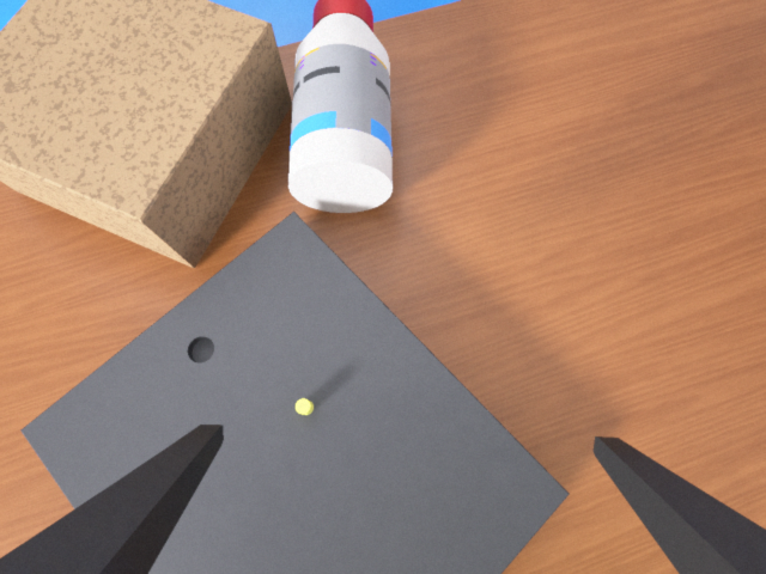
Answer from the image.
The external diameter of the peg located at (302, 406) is 5 millimeters.
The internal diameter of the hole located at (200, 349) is 11 millimeters.
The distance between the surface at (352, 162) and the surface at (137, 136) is 82 millimeters.
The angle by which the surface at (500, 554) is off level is 0 deg.
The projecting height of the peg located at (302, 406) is 9 millimeters.
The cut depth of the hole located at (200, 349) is 5 millimeters.
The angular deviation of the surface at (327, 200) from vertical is 0 deg.
